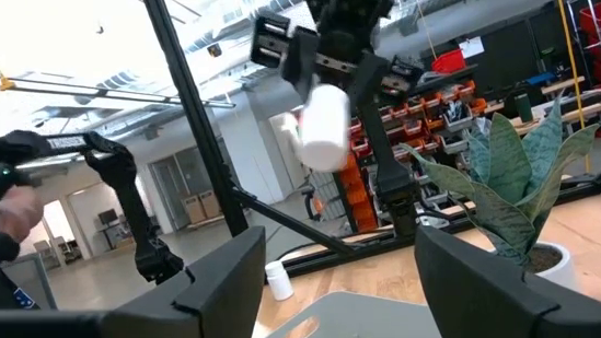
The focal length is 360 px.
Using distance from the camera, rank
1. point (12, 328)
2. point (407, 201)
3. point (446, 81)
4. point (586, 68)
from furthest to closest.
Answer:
point (586, 68), point (446, 81), point (407, 201), point (12, 328)

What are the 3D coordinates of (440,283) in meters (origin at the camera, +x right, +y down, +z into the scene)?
(0.036, 0.029, 0.088)

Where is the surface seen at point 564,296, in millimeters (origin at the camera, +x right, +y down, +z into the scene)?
(47, 23, 61)

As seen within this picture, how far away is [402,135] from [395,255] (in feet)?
6.91

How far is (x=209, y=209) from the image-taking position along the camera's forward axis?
16.703 feet

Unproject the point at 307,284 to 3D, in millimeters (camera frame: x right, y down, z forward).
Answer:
(15, 251, 754)

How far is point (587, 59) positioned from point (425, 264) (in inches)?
187.20

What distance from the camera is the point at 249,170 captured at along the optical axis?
17.794 feet

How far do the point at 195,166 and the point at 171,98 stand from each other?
1.07 m

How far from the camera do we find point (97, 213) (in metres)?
4.83

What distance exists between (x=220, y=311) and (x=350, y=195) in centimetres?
336.9

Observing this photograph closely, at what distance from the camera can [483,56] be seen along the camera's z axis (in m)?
4.46

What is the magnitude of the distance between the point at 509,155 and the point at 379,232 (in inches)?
20.73

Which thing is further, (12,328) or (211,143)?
(211,143)

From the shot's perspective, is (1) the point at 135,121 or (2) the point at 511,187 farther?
(1) the point at 135,121

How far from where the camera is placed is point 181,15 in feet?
12.91

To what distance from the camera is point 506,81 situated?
171.07 inches

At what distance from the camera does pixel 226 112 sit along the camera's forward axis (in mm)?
5472

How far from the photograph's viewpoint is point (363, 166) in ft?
10.53

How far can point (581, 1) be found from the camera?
3745 millimetres

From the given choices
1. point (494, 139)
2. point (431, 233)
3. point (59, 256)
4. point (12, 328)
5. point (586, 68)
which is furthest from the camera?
point (59, 256)

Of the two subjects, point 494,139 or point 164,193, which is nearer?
point 494,139

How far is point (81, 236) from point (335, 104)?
5507mm
